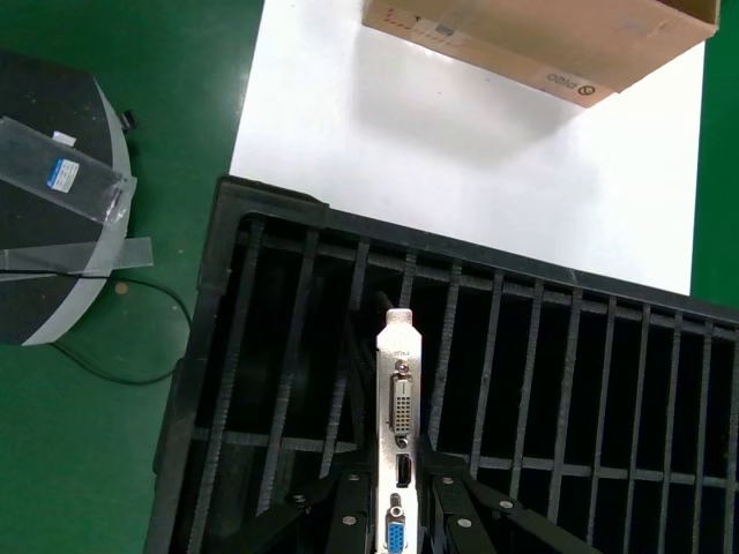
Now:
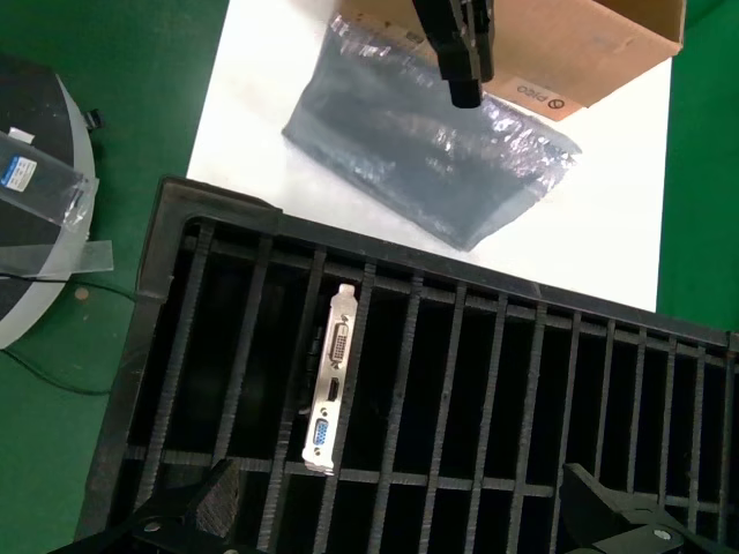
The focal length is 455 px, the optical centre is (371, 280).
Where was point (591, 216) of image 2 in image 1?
[623, 201]
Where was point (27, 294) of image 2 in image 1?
[73, 290]
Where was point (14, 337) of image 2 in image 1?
[62, 331]
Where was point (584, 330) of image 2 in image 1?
[620, 315]
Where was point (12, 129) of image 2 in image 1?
[55, 133]
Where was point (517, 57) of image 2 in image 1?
[548, 45]
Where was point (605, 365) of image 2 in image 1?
[641, 348]
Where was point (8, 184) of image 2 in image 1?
[54, 185]
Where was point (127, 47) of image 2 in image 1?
[156, 49]
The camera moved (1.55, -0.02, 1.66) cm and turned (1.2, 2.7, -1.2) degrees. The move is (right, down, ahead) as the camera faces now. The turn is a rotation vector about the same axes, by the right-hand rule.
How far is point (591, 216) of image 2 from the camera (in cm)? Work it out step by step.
In image 1: (623, 201)
Lens distortion: small
With the camera's turn undone = (623, 201) rotated by (-1.2, -2.7, 1.2) degrees = (596, 218)
Disparity in x = 596 - 591 = 5 px, too small to triangulate
Depth: about 58.0 cm
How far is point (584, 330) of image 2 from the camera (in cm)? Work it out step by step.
In image 1: (620, 315)
Lens distortion: small
With the camera's turn undone = (620, 315) rotated by (-1.2, -2.7, 1.2) degrees = (592, 329)
Disparity in x = 592 - 584 = 8 px, too small to triangulate
Depth: about 40.1 cm
